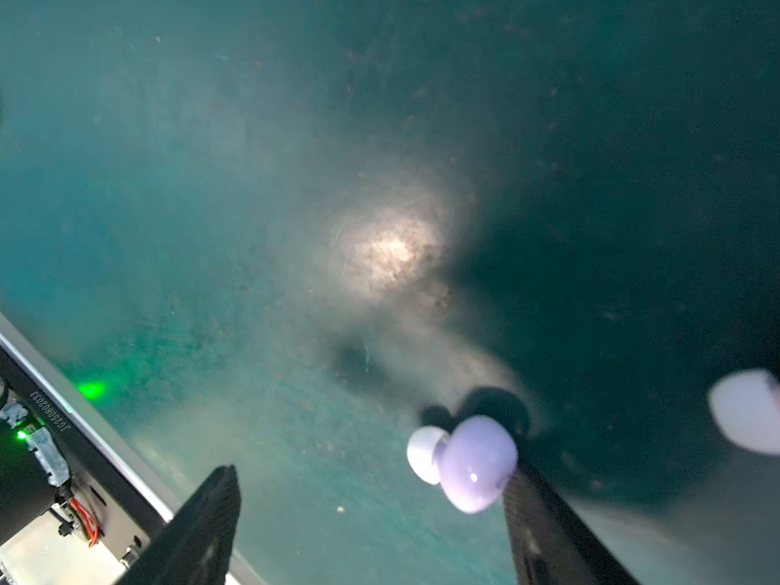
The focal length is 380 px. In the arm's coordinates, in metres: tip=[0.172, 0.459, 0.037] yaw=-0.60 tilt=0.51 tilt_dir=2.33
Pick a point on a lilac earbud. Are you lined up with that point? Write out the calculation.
Lilac earbud: pixel (468, 459)
Going straight down, the gripper lands at: (391, 424)
Gap right in the picture ≈ 0.024 m
Gap up in the picture ≈ 0.008 m (measured parallel to the ground, though from here the point appears below the landing spot)
Picture right, in the arm's axes = (cos(yaw), sin(yaw)) = (cos(-0.60), sin(-0.60)) = (0.825, -0.565)
Picture up, in the arm's axes = (-sin(yaw), cos(yaw)) = (0.565, 0.825)
Move = gap right · picture right + gap up · picture up = 0.024 · (0.825, -0.565) + 0.008 · (0.565, 0.825) = (0.024, -0.007) m
Goal = tip + move = (0.172, 0.459) + (0.024, -0.007) = (0.196, 0.452) m
Length of the move = √(0.024² + (-0.007)²) = 0.025 m
Lined up (within 0.02 m)? 0.025 ≥ 0.02, so no
